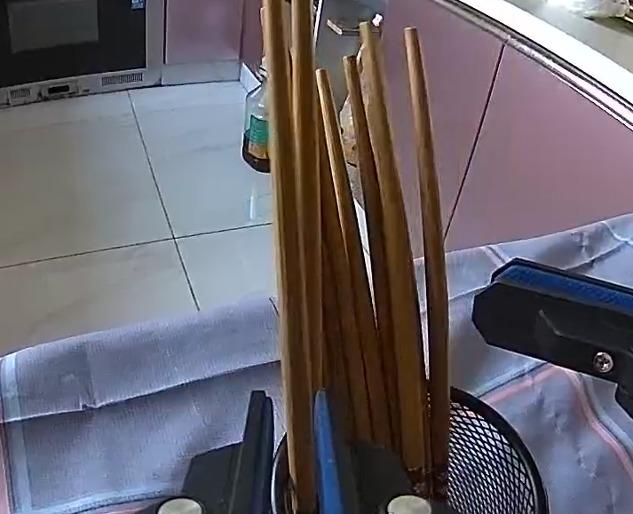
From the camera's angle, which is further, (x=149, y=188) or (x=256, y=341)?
(x=149, y=188)

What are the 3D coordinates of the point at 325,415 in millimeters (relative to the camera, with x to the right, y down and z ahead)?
(2, 32, 108)

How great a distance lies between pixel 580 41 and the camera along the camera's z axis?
2.460 feet

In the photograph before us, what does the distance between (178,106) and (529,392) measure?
202.9 cm

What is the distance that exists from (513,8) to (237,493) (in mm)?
969

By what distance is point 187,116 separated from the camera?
6.726 ft

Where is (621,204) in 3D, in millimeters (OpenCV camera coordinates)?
(458, -79, 726)

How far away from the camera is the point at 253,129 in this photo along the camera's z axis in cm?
172.5

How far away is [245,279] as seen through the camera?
4.705 feet

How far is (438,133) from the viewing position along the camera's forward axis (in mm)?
1135

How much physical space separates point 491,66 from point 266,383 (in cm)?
83.2

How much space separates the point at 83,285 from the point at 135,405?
1.156 meters

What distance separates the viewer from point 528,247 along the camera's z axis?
1.486 ft

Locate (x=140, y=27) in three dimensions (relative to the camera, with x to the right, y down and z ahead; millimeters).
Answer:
(-712, -949, 2024)

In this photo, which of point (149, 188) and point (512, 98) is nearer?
point (512, 98)

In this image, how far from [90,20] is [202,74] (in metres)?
0.564

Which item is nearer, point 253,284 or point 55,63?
point 253,284

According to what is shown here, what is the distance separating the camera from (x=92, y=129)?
1898 millimetres

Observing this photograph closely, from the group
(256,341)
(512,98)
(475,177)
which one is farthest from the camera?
(475,177)

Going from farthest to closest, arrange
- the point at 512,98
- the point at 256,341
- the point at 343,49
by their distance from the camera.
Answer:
the point at 343,49 → the point at 512,98 → the point at 256,341

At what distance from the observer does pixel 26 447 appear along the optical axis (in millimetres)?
250

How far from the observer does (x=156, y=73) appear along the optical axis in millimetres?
2194

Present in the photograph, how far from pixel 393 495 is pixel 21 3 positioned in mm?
2266
